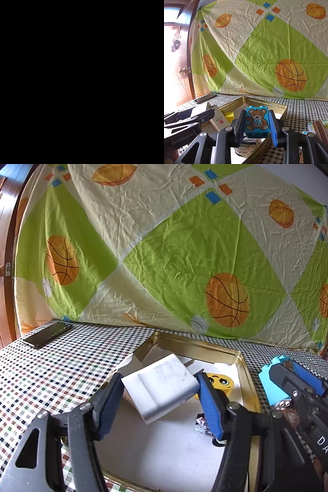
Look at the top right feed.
Let me know the depth of pixel (327, 119). Report lengths in centimeters. Just the number. Answer: 18.1
In terms of depth, which comes first from the camera: pixel (228, 142) or the blue bear block @ (256, 121)? Answer: pixel (228, 142)
Which one is more in the foreground, pixel (253, 147) or pixel (305, 113)? Answer: pixel (253, 147)
farther from camera: pixel (280, 75) or pixel (199, 54)? Answer: pixel (199, 54)
